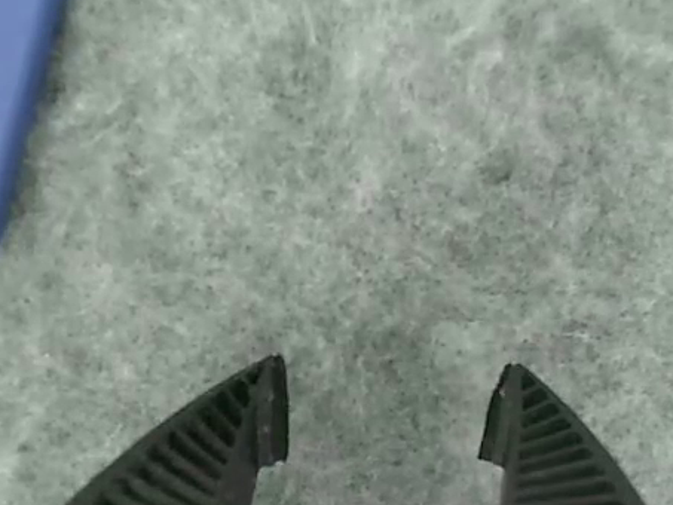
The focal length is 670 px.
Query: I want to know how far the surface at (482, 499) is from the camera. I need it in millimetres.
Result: 136
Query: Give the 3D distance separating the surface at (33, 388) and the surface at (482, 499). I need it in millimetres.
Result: 89
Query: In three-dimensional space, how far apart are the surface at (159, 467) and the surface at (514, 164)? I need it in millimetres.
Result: 86
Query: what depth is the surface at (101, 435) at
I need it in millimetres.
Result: 122
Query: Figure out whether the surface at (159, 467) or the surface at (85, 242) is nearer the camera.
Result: surface at (159, 467)
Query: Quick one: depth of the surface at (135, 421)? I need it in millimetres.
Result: 123
